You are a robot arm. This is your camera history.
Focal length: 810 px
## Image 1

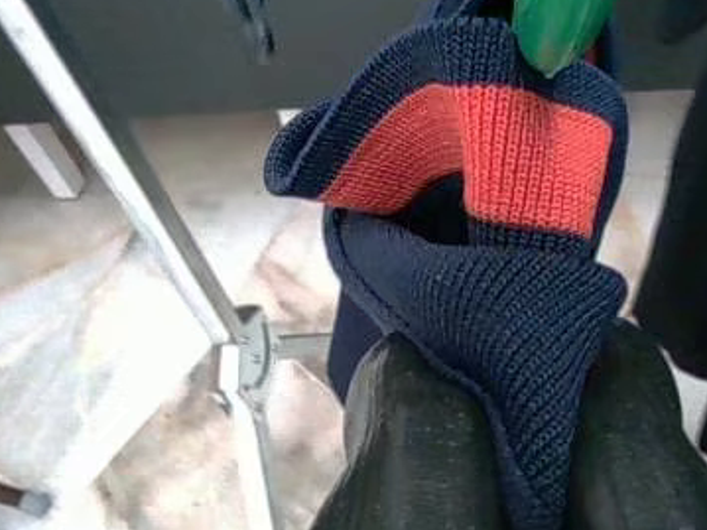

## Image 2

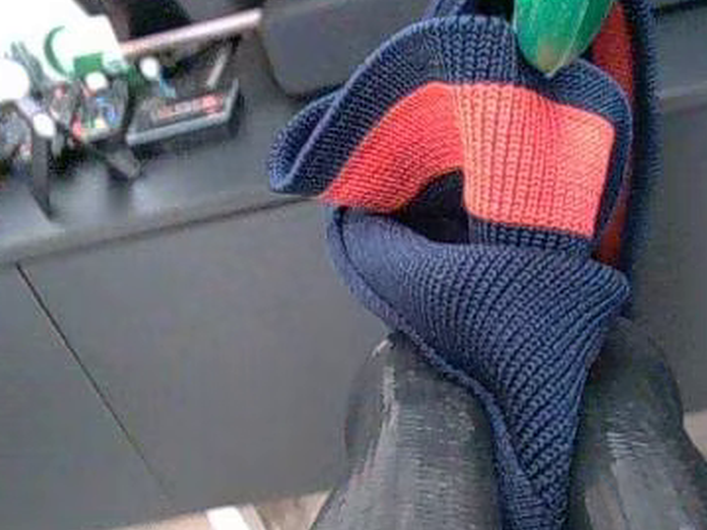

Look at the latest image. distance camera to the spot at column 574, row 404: 7 centimeters.
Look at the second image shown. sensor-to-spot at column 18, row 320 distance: 73 centimeters.
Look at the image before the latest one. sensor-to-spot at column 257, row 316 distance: 63 centimeters.
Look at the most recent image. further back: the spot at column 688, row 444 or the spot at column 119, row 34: The spot at column 119, row 34.
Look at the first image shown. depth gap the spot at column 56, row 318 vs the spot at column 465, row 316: 103 centimeters.
